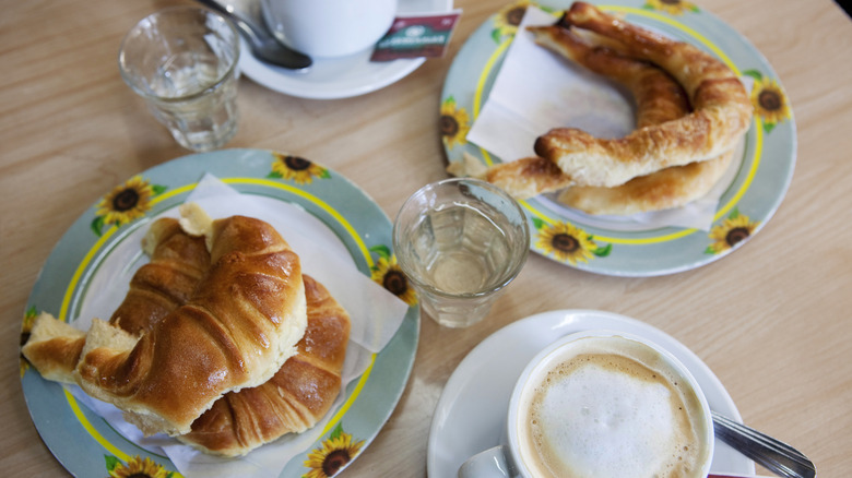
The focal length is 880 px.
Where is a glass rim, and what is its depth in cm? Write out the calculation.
Location: (490, 284)
Edge pixels: (391, 234), (529, 248)
Span in the image = √((529 − 391)² + (248 − 234)²) = 139 px
Real span ≈ 6.5 cm
Depth = focal length × real span / span in the image = 880 × 6.5 / 139 = 41.2 cm
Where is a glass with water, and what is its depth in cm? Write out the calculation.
Location: (460, 247)
Edge pixels: (450, 326), (469, 178)
Span in the image = √((469 − 450)² + (326 − 178)²) = 149 px
Real span ≈ 7.7 cm
Depth = focal length × real span / span in the image = 880 × 7.7 / 149 = 45.5 cm
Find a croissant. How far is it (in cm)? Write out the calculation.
Location: (204, 334)
Edge pixels: (117, 406), (298, 260)
Span in the image = √((298 − 117)² + (406 − 260)²) = 233 px
Real span ≈ 10.4 cm
Depth = focal length × real span / span in the image = 880 × 10.4 / 233 = 39.3 cm
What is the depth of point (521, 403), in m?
0.38
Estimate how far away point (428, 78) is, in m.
0.54
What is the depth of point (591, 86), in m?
0.53
